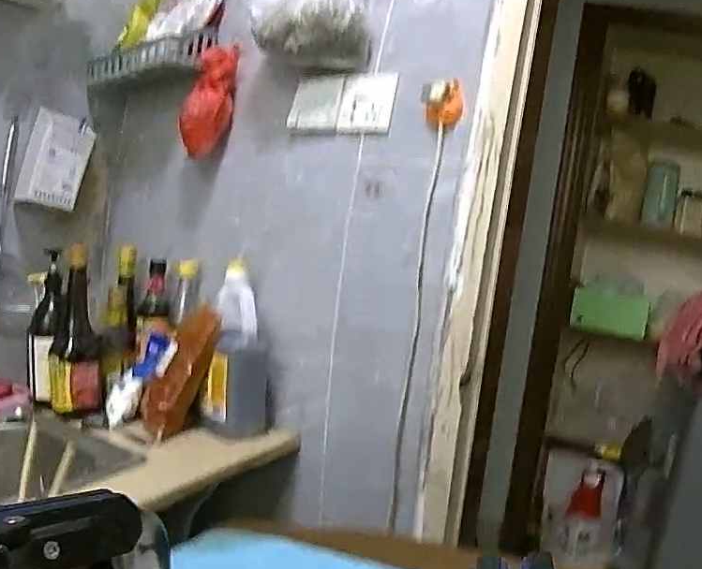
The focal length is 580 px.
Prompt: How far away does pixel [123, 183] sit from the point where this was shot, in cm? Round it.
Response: Its depth is about 109cm.

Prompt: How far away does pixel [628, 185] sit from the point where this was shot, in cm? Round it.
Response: Its depth is about 182cm.

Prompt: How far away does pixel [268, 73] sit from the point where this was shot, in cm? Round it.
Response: Its depth is about 92cm.

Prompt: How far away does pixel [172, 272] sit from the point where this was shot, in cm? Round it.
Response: Its depth is about 100cm.

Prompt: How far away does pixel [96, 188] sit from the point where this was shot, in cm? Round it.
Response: Its depth is about 105cm.

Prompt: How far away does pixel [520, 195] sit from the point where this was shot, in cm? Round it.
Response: Its depth is about 81cm.

